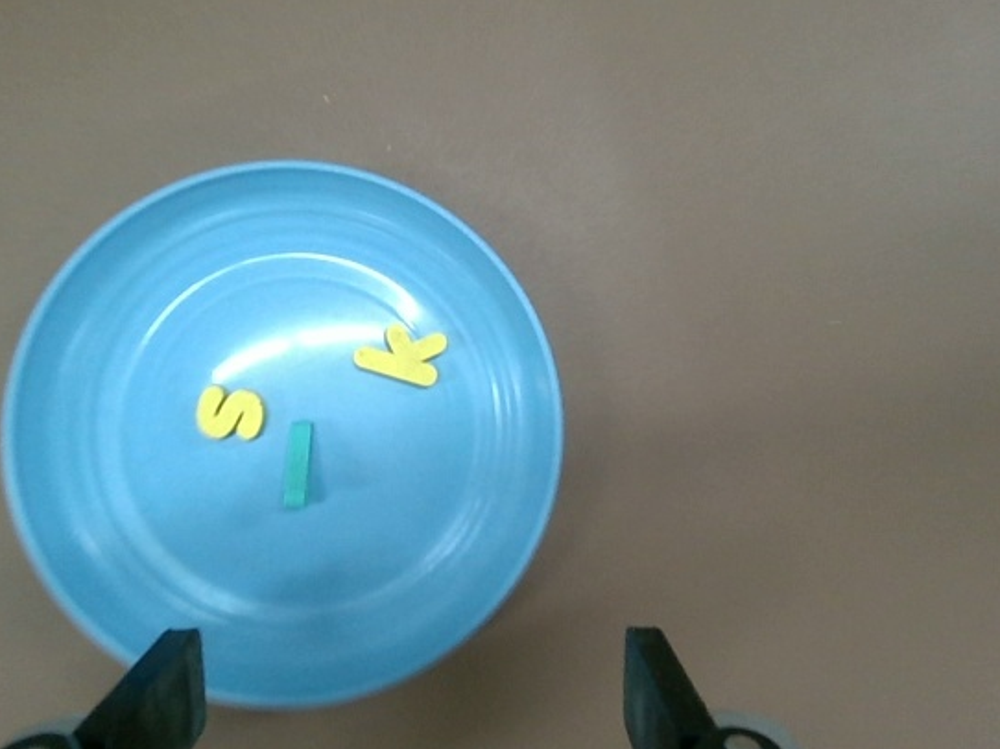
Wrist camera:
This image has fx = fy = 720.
the teal letter seen at <297, 465> left or right of hand	left
the teal letter seen at <297, 465> range from camera (cm)	26.9
